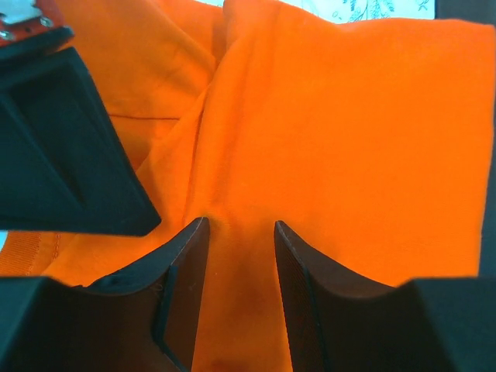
pointing line of jaws within 2 centimetres of the orange cloth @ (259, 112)
=> no
Still short of the orange cloth after the jaws advance 9 centimetres straight ahead?
=> no
